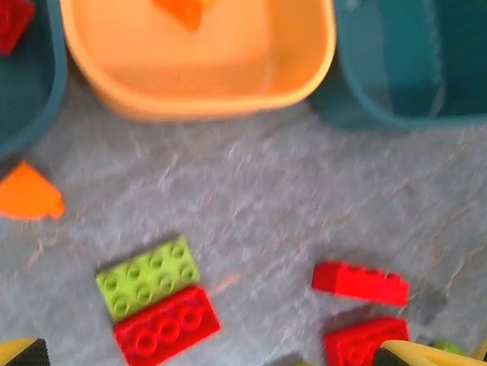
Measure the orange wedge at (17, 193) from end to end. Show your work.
Real size ≈ 3.0 cm
Opposite edges: (2, 179), (42, 218)
Size in pixels = √((42 − 2)² + (218 − 179)²) = 56 px
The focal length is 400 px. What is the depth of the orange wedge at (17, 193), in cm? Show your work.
Distance = focal length × real size ÷ size in pixels = 400 × 3.0 ÷ 56 = 21.4 cm
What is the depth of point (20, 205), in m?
0.22
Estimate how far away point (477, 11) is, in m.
0.32
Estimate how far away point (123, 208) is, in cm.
27.0
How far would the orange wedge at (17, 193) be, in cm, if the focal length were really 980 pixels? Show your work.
Distance = focal length × real size ÷ size in pixels = 980 × 3.0 ÷ 56 = 52.5 cm
